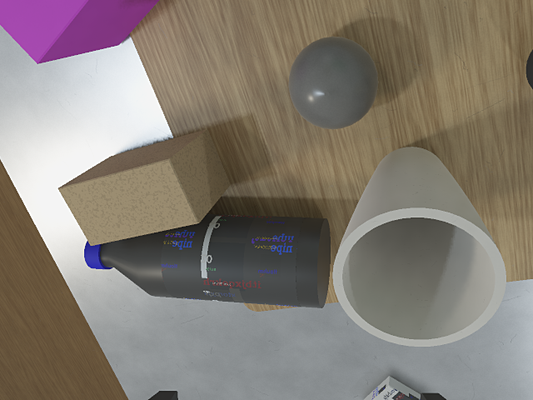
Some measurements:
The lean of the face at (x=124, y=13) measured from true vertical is 0 deg.
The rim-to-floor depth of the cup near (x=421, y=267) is 0.122 m.
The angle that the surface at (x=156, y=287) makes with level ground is 16 deg.
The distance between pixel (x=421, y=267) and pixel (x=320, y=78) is 0.133 m.
